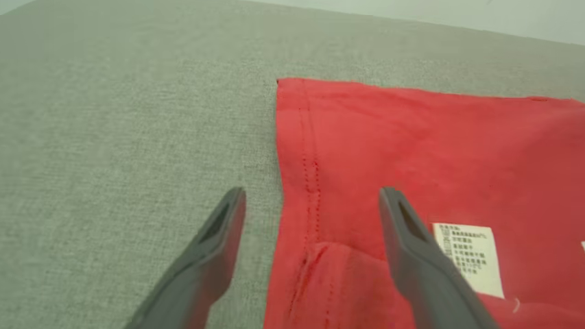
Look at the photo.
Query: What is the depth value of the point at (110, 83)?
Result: It's about 224 mm away.
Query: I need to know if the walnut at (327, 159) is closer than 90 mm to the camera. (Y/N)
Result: No walnut in view, so I can't say.
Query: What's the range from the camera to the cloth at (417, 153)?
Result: Estimated at 190 mm.
